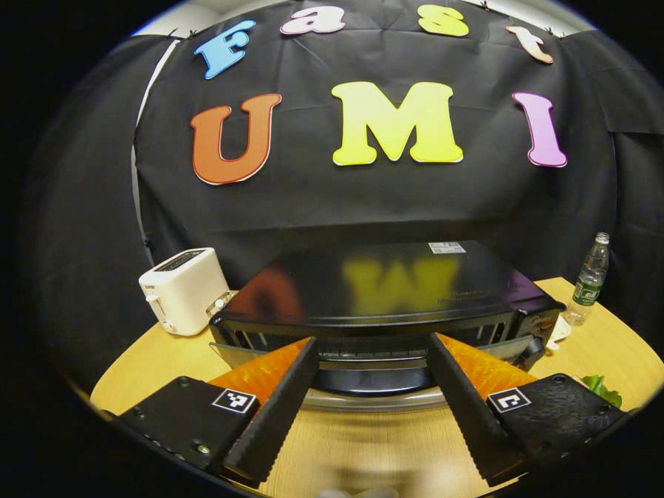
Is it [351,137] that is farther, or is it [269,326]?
[351,137]

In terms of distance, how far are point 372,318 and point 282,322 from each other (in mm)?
74

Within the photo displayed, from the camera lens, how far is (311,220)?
613 millimetres

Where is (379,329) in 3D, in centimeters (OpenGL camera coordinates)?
(3.4, -7.0, -16.6)

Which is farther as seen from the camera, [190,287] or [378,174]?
[378,174]

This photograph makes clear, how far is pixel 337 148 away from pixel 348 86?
8.87 inches

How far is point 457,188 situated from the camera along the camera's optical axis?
20.85 inches

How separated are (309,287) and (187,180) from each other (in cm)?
66.9

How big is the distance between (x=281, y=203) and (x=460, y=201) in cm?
47.7

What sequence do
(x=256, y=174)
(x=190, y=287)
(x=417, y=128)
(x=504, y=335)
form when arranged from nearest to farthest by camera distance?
(x=504, y=335) → (x=190, y=287) → (x=417, y=128) → (x=256, y=174)

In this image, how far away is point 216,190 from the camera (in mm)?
631

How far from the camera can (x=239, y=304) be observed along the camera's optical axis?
222mm

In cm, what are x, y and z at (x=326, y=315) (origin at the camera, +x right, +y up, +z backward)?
(-0.6, -6.3, -18.9)

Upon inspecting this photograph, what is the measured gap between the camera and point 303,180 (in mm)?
592

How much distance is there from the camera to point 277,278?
11.02 inches

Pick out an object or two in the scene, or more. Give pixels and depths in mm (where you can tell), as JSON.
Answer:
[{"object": "white toaster", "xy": [183, 290], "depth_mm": 419}, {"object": "silver door handle", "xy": [371, 400]}, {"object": "black electric oven", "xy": [379, 290], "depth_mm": 219}, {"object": "clear water bottle", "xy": [590, 279]}, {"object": "wooden table", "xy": [350, 448]}]

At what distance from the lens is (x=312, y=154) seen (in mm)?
574

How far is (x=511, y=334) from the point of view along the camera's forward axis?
151 mm
